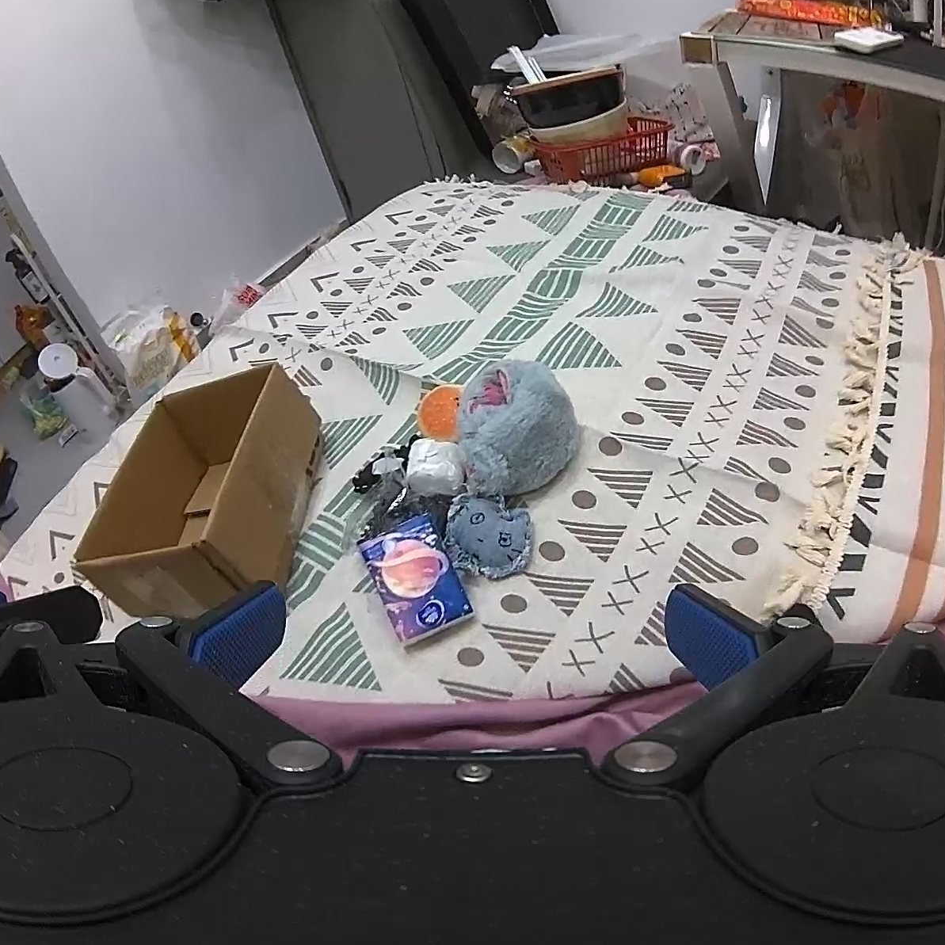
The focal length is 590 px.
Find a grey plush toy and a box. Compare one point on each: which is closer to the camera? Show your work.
Grey plush toy: at (516, 416), depth ≈ 39.5 cm
Box: at (194, 466), depth ≈ 55.4 cm
Comparison: 39.5 < 55.4
Answer: grey plush toy
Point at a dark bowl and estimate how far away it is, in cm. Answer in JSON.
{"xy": [585, 93], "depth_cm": 69.3}
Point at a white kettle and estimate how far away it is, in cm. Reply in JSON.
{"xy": [89, 405], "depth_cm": 142.9}
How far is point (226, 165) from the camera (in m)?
1.49
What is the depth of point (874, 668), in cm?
6.7
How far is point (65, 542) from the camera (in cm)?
55.3
